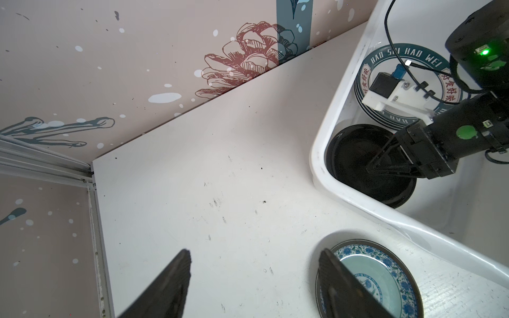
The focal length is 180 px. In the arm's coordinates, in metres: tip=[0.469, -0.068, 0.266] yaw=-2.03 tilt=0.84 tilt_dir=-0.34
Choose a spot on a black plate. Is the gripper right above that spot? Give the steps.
Black plate: at (353, 154)
Going straight down, the gripper lands at: (269, 238)
Error right in the picture: about 0.163 m
Error up in the picture: about 0.137 m
Picture right, in the arm's axes = (cos(yaw), sin(yaw)) = (cos(-2.03), sin(-2.03)) = (-0.443, -0.896)
Picture up, in the arm's axes = (-sin(yaw), cos(yaw)) = (0.896, -0.443)
Move = error right * picture right + error up * picture up = 0.163 * (-0.443, -0.896) + 0.137 * (0.896, -0.443) = (0.051, -0.207) m
New position = tip + move = (0.469, -0.068) + (0.051, -0.207) = (0.520, -0.275) m
Length of the move = sqrt(0.051^2 + (-0.207)^2) = 0.213 m
Lined up (within 0.02 m)? 0.213 >= 0.02, so no
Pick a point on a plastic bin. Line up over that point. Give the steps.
Plastic bin: at (320, 164)
Going straight down, the gripper lands at: (269, 238)
Error right in the picture: about 0.067 m
Error up in the picture: about 0.079 m
Picture right, in the arm's axes = (cos(yaw), sin(yaw)) = (cos(-2.03), sin(-2.03)) = (-0.443, -0.896)
Picture up, in the arm's axes = (-sin(yaw), cos(yaw)) = (0.896, -0.443)
Move = error right * picture right + error up * picture up = 0.067 * (-0.443, -0.896) + 0.079 * (0.896, -0.443) = (0.041, -0.095) m
New position = tip + move = (0.469, -0.068) + (0.041, -0.095) = (0.510, -0.163) m
Length of the move = sqrt(0.041^2 + (-0.095)^2) = 0.103 m
Lined up before the move (within 0.02 m)? 0.103 >= 0.02, so no
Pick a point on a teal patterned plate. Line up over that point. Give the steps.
Teal patterned plate: at (386, 277)
Going straight down, the gripper lands at: (269, 238)
Error right in the picture: about 0.185 m
Error up in the picture: about -0.054 m
Picture right, in the arm's axes = (cos(yaw), sin(yaw)) = (cos(-2.03), sin(-2.03)) = (-0.443, -0.896)
Picture up, in the arm's axes = (-sin(yaw), cos(yaw)) = (0.896, -0.443)
Move = error right * picture right + error up * picture up = 0.185 * (-0.443, -0.896) + (-0.054) * (0.896, -0.443) = (-0.130, -0.142) m
New position = tip + move = (0.469, -0.068) + (-0.130, -0.142) = (0.339, -0.210) m
Length of the move = sqrt((-0.130)^2 + (-0.142)^2) = 0.193 m
Lined up before the move (within 0.02 m)? 0.193 >= 0.02, so no
